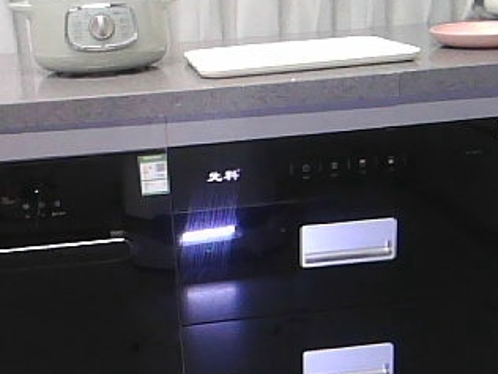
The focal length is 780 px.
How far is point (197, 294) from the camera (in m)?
1.305
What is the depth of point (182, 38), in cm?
178.2
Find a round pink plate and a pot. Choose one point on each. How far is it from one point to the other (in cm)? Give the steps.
Round pink plate: at (478, 33), depth ~ 133.2 cm
Pot: at (85, 29), depth ~ 128.8 cm
Gap in the image plane ~ 66.2 cm
Depth gap = 133.2 - 128.8 = 4.4 cm
Distance = sqrt(gap in the image plane**2 + depth gap**2) = sqrt(66.2**2 + 4.4**2) = 66.3 cm
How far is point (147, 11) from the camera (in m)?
1.332
